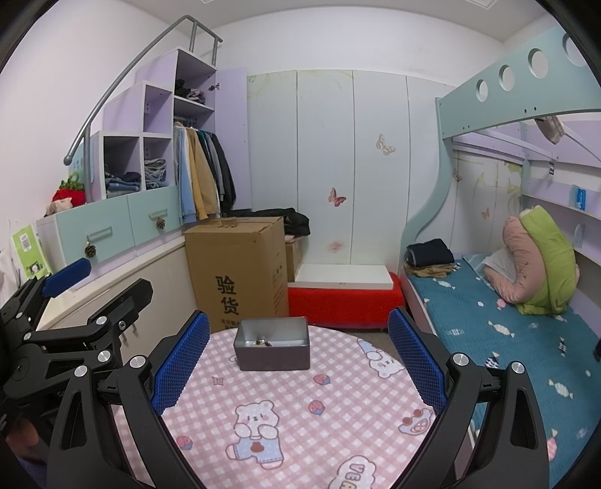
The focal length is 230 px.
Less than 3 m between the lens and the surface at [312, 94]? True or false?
true
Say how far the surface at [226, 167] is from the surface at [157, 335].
approx. 114.9 cm
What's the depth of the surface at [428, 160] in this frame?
approx. 137.4 cm
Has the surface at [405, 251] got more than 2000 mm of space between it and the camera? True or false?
false
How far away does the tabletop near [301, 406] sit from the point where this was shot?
approx. 33.3 cm
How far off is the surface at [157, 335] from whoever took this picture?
approx. 89.3 cm
